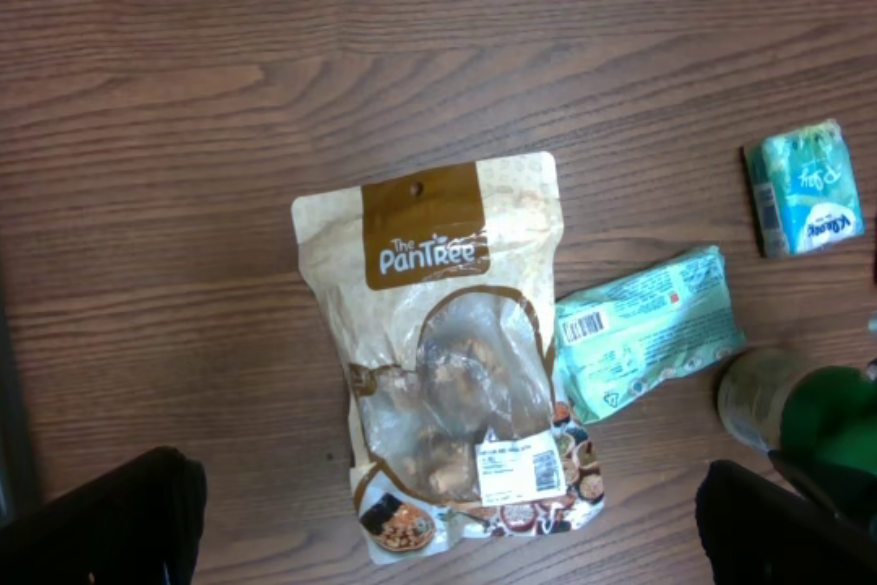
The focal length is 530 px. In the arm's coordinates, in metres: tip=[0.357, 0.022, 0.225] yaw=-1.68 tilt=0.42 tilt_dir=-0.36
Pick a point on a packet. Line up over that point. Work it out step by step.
Packet: at (426, 244)
Spot straight below the gripper: (406, 336)
Error right in the image ≈ 0.010 m
Error up in the image ≈ 0.050 m
Image right, in the arm's axes = (cos(yaw), sin(yaw)) = (cos(-1.68), sin(-1.68)) = (-0.109, -0.994)
Image up, in the arm's axes = (-sin(yaw), cos(yaw)) = (0.994, -0.109)
Move = error right * image right + error up * image up = 0.010 * (-0.109, -0.994) + 0.050 * (0.994, -0.109) = (0.049, -0.015) m
New position = tip + move = (0.357, 0.022) + (0.049, -0.015) = (0.406, 0.007) m
Distance to move = sqrt(0.049^2 + (-0.015)^2) = 0.051 m
Already lined up (within 0.02 m)? 0.051 >= 0.02, so no
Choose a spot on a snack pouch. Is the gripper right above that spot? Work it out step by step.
Snack pouch: at (798, 163)
Spot straight below the gripper: (406, 336)
Error right in the image ≈ 0.236 m
Error up in the image ≈ 0.104 m
Image right, in the arm's axes = (cos(yaw), sin(yaw)) = (cos(-1.68), sin(-1.68)) = (-0.109, -0.994)
Image up, in the arm's axes = (-sin(yaw), cos(yaw)) = (0.994, -0.109)
Move = error right * image right + error up * image up = 0.236 * (-0.109, -0.994) + 0.104 * (0.994, -0.109) = (0.078, -0.246) m
New position = tip + move = (0.357, 0.022) + (0.078, -0.246) = (0.435, -0.224) m
Distance to move = sqrt(0.078^2 + (-0.246)^2) = 0.258 m
Lined up (within 0.02 m)? 0.258 >= 0.02, so no
